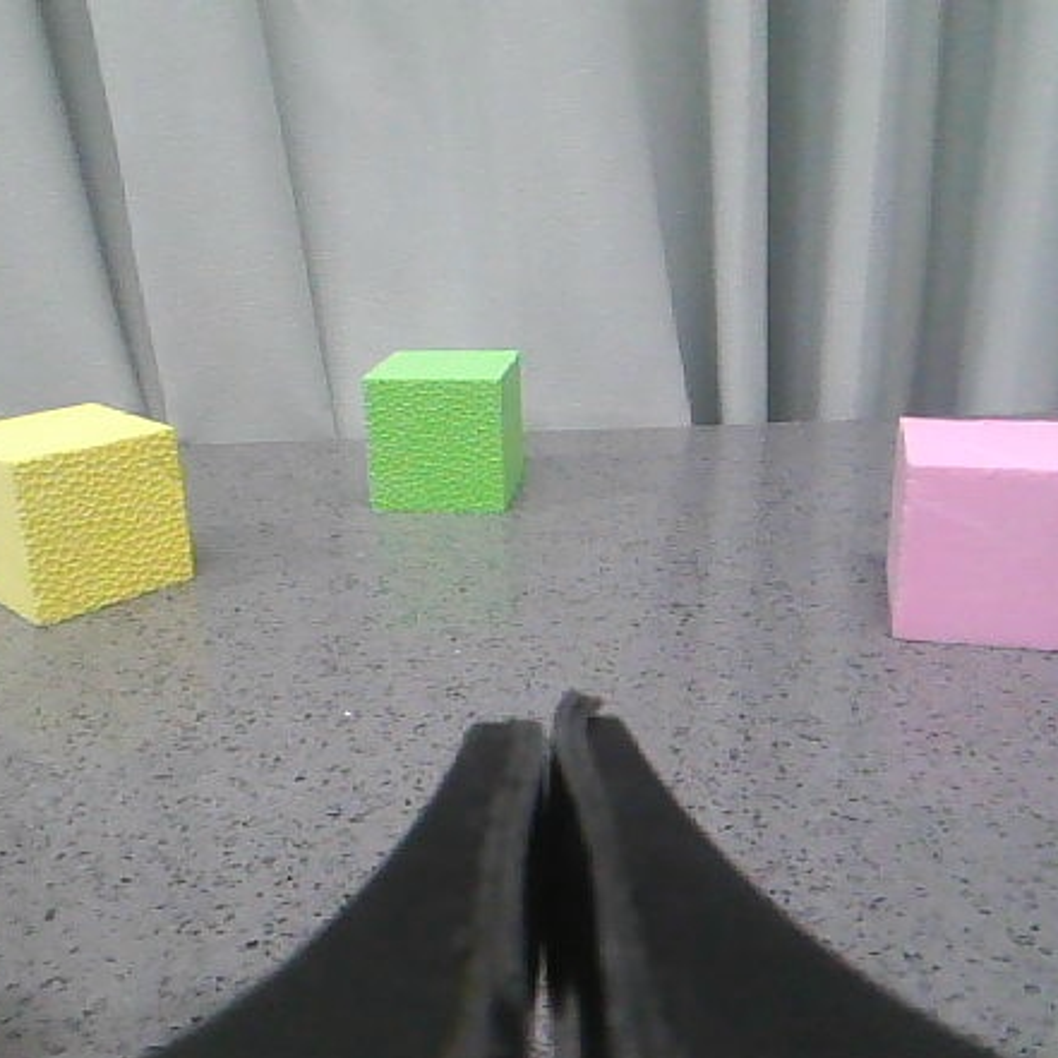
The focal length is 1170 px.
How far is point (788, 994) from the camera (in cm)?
6.9
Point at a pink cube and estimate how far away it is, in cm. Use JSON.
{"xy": [1008, 505], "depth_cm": 35.9}
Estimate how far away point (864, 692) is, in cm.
34.7
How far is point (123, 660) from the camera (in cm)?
38.2
